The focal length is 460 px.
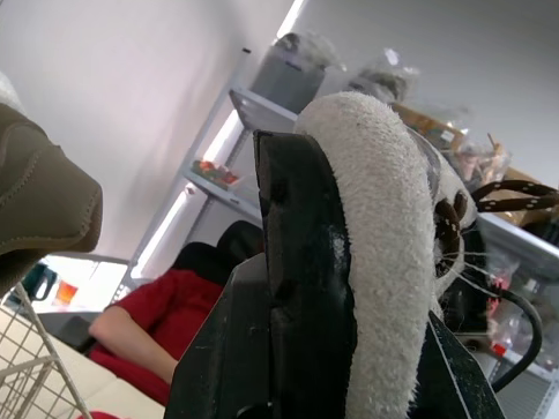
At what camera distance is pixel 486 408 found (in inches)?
2.28

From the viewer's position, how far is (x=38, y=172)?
0.172 metres

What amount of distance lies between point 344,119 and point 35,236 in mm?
142

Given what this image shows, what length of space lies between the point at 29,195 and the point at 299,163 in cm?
13.7

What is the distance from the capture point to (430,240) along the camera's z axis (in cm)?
6.3

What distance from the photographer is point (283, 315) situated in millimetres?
63

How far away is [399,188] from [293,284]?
0.019m

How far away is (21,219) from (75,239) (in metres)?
0.020

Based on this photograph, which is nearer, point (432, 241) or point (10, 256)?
point (432, 241)

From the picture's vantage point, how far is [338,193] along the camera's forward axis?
66 mm

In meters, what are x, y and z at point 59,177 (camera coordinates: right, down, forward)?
(-0.087, -0.013, 0.178)

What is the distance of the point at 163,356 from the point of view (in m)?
0.988

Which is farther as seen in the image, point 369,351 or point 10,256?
point 10,256

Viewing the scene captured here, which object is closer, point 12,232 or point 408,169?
point 408,169

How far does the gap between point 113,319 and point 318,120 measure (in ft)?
3.561

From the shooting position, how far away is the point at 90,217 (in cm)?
18.1

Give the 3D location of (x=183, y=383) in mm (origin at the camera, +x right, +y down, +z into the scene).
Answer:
(-13, 24, 61)

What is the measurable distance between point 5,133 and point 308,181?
15.1cm

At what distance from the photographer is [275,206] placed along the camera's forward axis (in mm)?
69

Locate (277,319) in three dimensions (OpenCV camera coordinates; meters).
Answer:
(0.000, 0.015, 0.063)

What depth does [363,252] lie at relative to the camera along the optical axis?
6.1 centimetres
